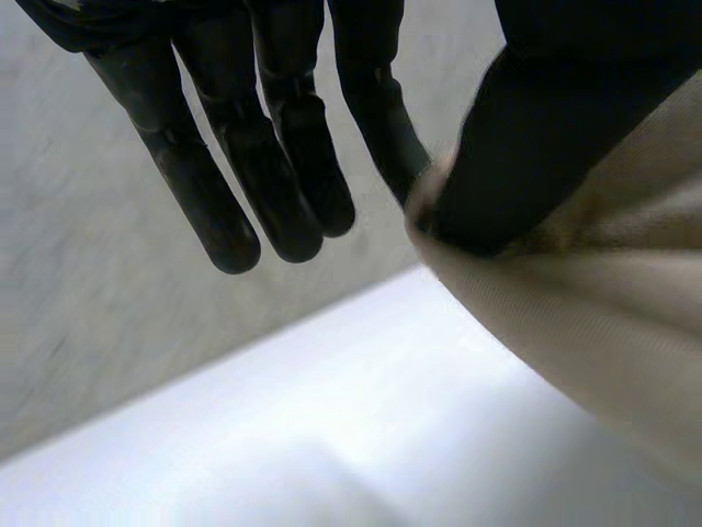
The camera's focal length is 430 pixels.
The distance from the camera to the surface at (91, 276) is 20 in.
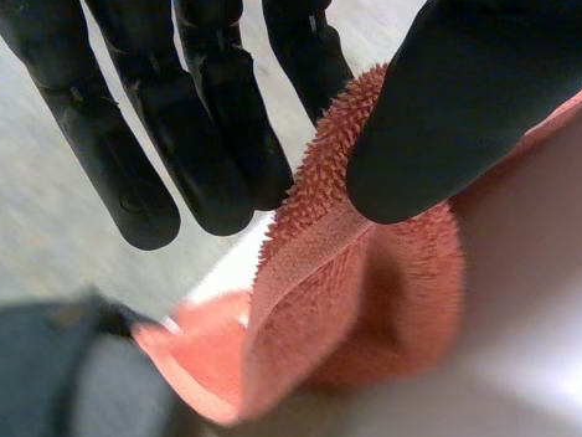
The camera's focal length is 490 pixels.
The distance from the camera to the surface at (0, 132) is 23 in.
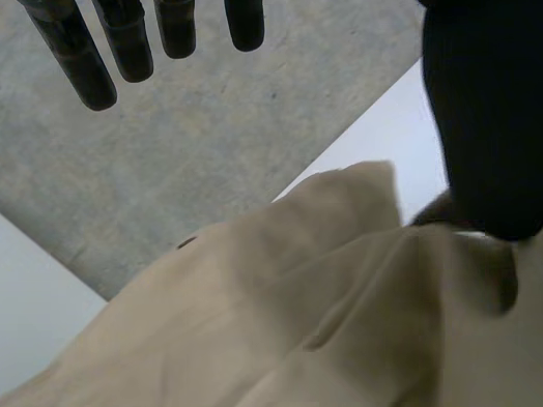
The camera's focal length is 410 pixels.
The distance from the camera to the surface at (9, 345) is 16 in.
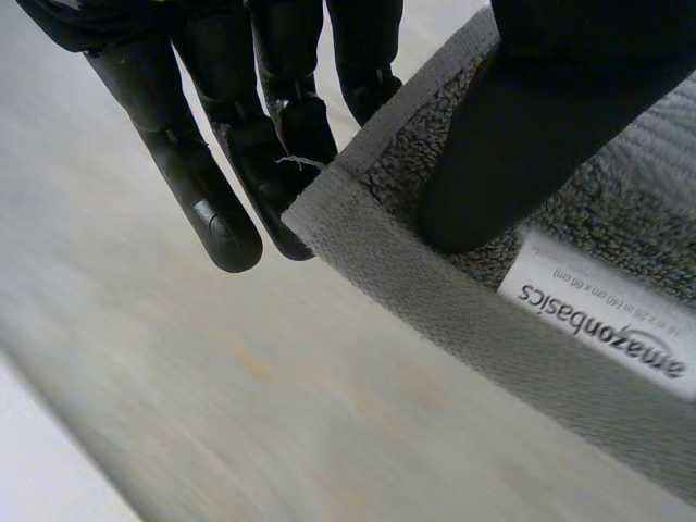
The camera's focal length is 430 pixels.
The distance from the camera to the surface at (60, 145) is 31 in.
